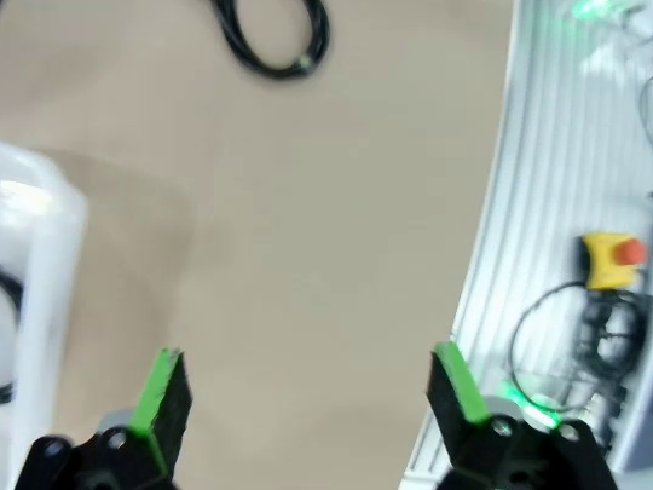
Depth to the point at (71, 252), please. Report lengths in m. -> About 0.355 metres
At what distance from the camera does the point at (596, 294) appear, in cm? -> About 59.0 centimetres
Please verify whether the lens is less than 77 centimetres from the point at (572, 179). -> Yes
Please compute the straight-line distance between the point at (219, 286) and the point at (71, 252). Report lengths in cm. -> About 14.4 centimetres
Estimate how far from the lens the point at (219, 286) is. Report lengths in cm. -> About 40.2 centimetres
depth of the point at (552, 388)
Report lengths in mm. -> About 590 millimetres
